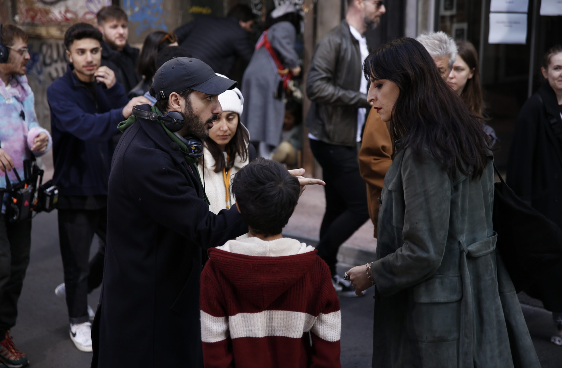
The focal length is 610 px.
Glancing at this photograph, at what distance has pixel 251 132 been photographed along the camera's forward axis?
735cm

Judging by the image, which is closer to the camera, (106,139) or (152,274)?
(152,274)

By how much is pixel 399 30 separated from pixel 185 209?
17.1 feet

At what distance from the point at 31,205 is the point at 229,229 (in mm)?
1991

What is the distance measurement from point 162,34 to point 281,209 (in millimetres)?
3104

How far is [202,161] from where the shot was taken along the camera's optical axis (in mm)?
3352

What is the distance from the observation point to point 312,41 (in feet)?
25.6

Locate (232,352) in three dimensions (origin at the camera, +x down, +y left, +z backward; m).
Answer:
(0.61, 0.18, -2.24)

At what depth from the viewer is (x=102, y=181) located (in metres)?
4.12

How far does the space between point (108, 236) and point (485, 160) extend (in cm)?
154

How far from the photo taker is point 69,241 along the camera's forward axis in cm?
412

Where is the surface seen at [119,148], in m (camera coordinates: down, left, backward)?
(-0.14, 0.66, -2.48)

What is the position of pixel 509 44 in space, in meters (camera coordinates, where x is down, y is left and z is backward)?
(-1.64, -2.68, -7.21)

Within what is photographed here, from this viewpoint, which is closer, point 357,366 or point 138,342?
point 138,342

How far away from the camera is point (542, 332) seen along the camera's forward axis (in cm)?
417

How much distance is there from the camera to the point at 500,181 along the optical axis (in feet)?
8.71

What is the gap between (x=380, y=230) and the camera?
250 cm

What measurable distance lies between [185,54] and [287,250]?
231 cm

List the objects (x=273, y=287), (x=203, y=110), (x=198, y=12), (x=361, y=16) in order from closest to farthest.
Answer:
(x=273, y=287) < (x=203, y=110) < (x=361, y=16) < (x=198, y=12)

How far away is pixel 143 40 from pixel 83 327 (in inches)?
228

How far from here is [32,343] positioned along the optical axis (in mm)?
4227

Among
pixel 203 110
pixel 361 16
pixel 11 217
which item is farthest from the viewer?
pixel 361 16
